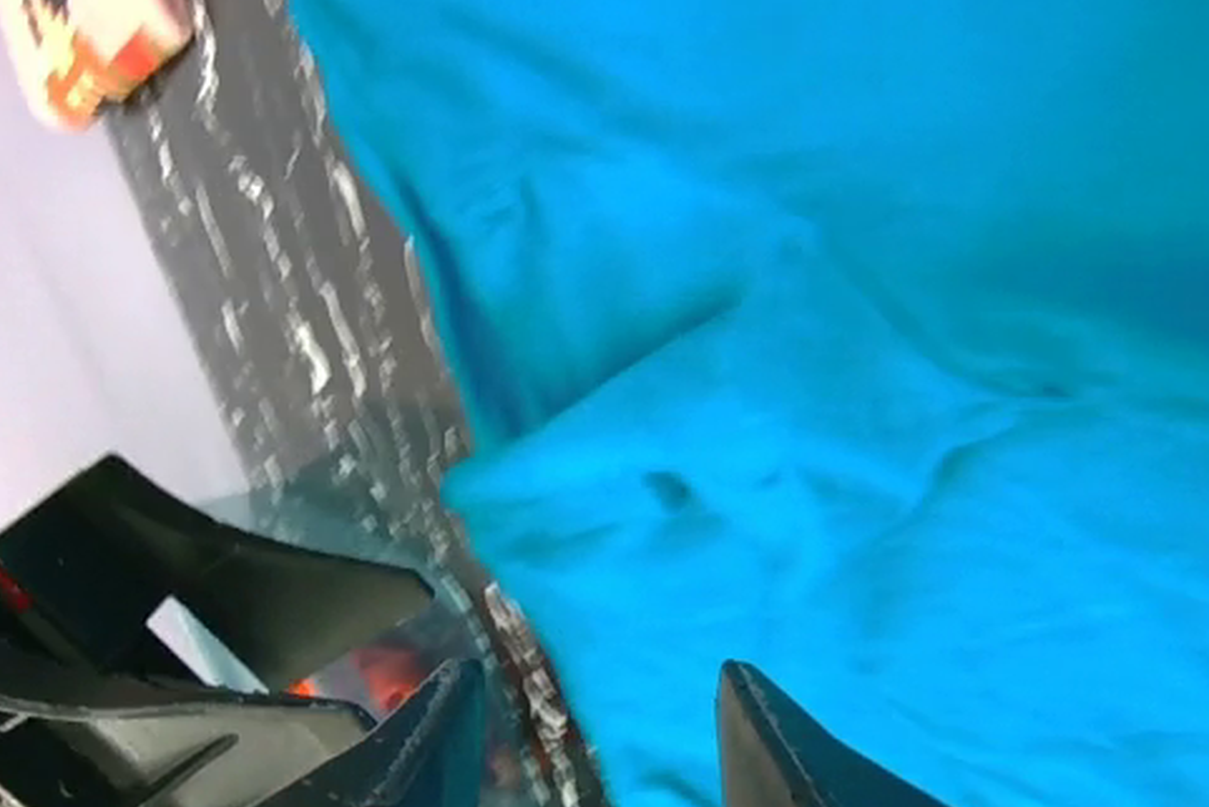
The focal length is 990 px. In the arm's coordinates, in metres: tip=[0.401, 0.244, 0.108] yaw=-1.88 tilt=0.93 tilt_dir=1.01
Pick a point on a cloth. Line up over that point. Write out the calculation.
Cloth: pixel (921, 300)
Going straight down, the gripper lands at: (974, 462)
Offset right in the picture ≈ -0.015 m
Offset up in the picture ≈ 0.030 m
Picture right, in the arm's axes = (cos(yaw), sin(yaw)) = (cos(-1.88), sin(-1.88)) = (-0.304, -0.953)
Picture up, in the arm's axes = (-sin(yaw), cos(yaw)) = (0.953, -0.304)
Move = offset right · picture right + offset up · picture up = -0.015 · (-0.304, -0.953) + 0.030 · (0.953, -0.304) = (0.033, 0.005) m
Target = tip + move = (0.401, 0.244) + (0.033, 0.005) = (0.434, 0.249) m
Distance to move = √(0.033² + 0.005²) = 0.033 m
Lined up to begin with (within 0.02 m)? 0.033 ≥ 0.02, so no
